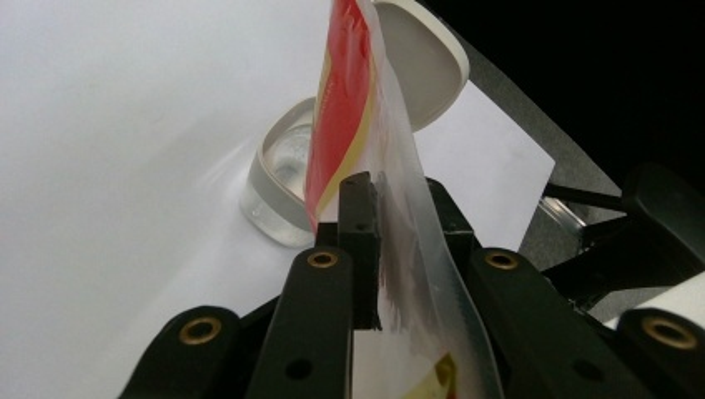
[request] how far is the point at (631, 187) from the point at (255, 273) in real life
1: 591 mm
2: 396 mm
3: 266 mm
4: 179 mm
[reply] 2
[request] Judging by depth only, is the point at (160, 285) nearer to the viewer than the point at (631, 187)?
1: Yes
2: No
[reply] 1
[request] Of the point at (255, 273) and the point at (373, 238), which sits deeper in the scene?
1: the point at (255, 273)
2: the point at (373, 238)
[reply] 1
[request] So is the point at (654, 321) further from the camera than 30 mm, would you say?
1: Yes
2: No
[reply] 1
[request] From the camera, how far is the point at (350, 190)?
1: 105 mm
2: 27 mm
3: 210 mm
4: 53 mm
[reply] 1
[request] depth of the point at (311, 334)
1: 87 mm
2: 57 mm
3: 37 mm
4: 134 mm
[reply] 2
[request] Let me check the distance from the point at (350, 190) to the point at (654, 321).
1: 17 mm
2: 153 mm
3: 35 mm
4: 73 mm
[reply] 4
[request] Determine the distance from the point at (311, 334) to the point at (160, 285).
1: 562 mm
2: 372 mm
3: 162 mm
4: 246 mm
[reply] 4
